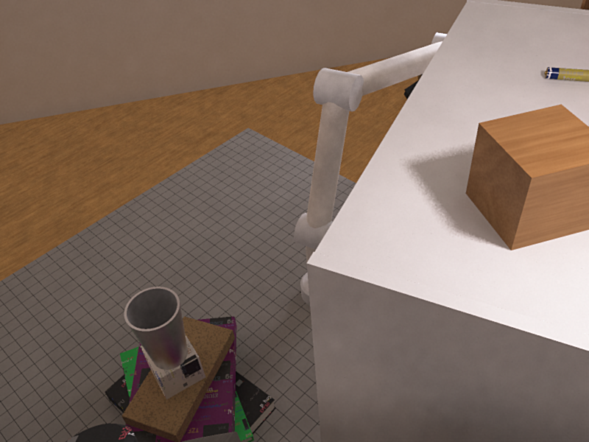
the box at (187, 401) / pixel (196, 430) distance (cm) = 4.0
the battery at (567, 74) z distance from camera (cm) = 51.0
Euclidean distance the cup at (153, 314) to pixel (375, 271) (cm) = 45.9
